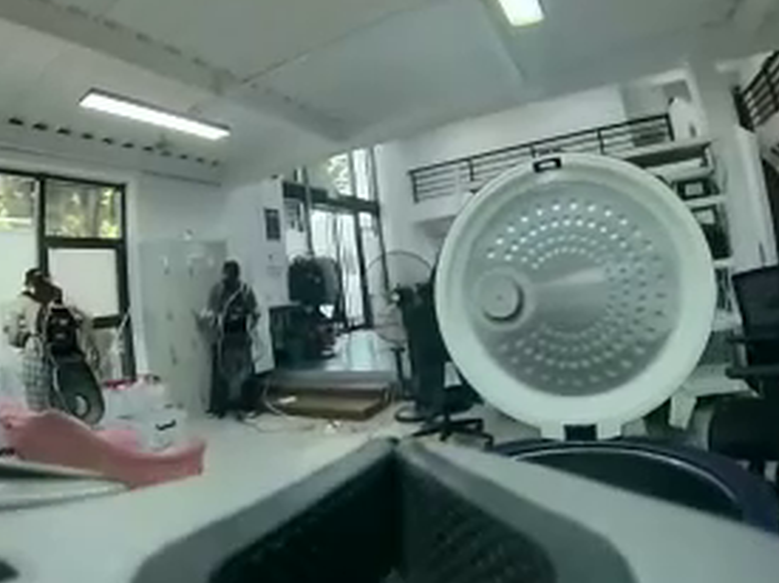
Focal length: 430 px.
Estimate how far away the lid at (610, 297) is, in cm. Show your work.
True size ≈ 27.4 cm
Opposite edges: (434, 297), (715, 297)
Size in pixels = 715 - 434 = 281 px
Distance = focal length × true size / size in pixels = 430 × 27.4 / 281 = 41.9 cm
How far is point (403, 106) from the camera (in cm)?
412.6
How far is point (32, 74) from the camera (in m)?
2.418
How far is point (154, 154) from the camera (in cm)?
438.5
